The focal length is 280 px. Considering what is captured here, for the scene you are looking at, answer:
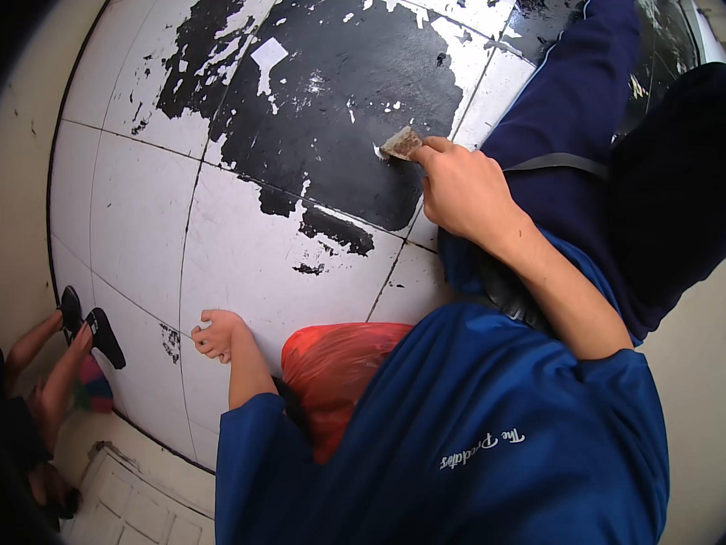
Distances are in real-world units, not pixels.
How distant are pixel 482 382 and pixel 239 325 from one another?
459 mm

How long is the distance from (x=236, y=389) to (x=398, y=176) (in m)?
0.407

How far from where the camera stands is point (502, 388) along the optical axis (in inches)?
7.73

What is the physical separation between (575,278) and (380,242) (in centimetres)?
31.3

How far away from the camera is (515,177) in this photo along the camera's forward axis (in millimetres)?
291

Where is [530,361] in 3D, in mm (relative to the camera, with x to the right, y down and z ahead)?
(157, 86, 219)

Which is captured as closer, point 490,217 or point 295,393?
point 490,217

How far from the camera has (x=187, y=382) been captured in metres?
0.657

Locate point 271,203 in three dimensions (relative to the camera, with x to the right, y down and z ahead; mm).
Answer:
(-158, -116, 447)

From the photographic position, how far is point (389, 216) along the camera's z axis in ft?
1.468

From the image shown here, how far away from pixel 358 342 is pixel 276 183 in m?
0.293

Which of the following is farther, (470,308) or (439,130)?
(439,130)

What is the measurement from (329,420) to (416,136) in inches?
16.39

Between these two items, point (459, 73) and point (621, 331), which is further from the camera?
point (459, 73)

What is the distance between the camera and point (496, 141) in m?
0.332

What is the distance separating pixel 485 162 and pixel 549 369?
0.214 meters

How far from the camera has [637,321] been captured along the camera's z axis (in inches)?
8.95

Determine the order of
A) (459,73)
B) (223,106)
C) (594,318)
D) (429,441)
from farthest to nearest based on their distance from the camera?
(223,106) → (459,73) → (594,318) → (429,441)

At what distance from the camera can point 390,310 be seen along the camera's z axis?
1.669 feet

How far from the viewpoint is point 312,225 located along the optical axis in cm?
45.8

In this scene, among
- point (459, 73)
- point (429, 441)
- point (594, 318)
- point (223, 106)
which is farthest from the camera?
point (223, 106)

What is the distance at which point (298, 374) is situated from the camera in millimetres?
433

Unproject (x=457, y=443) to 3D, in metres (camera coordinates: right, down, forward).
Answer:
(0.062, 0.119, 0.158)
